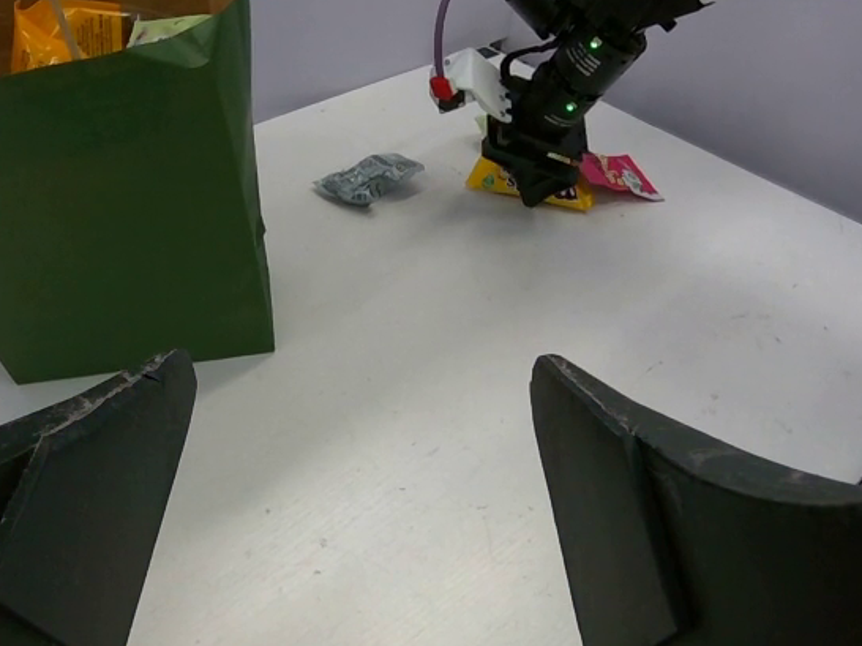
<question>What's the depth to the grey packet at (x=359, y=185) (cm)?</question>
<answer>The camera is 66.1 cm from the grey packet at (x=359, y=185).</answer>
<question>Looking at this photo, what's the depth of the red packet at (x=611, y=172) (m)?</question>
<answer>Around 0.684 m.</answer>
